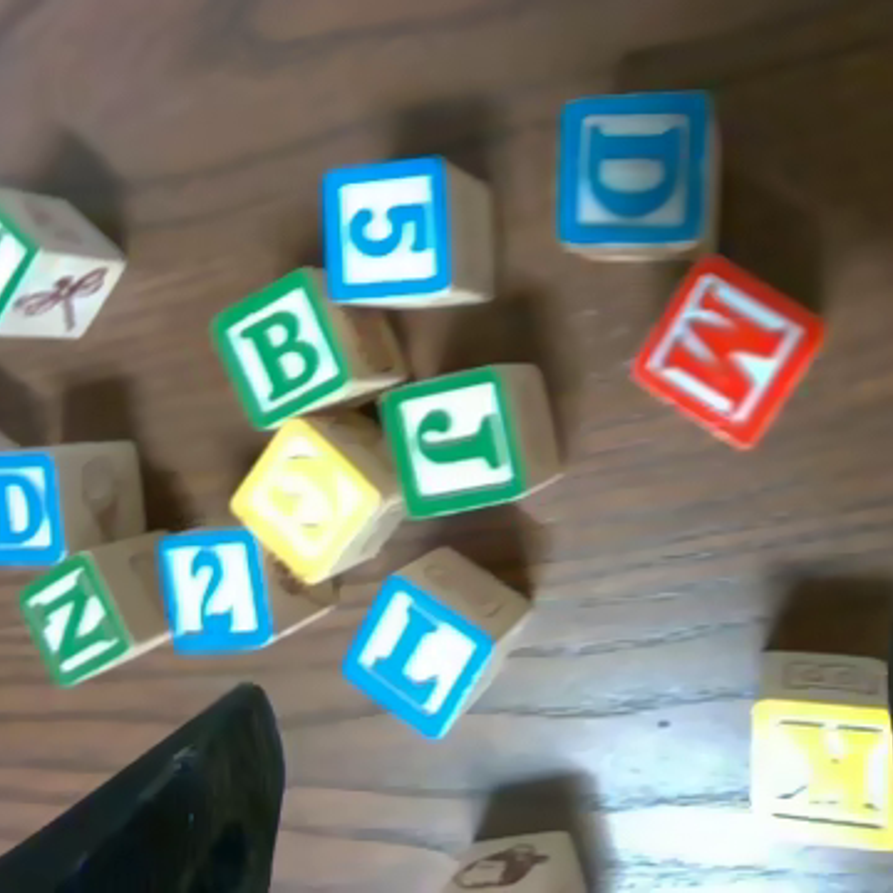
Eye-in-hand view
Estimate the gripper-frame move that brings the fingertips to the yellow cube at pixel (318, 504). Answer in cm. 5.8 to the left / 2.1 down / 9.5 forward
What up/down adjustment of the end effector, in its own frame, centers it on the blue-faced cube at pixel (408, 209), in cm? 4.4 up
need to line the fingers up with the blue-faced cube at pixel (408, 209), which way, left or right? left
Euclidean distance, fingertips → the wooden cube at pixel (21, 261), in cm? 19.8
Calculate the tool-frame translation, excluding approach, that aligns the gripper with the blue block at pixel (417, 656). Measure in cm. 3.4 to the left / 5.2 down
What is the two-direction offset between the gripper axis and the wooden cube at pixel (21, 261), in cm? 14.2 to the left / 2.8 up
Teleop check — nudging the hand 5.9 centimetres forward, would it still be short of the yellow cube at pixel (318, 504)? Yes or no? yes
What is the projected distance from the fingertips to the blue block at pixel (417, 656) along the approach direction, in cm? 7.8
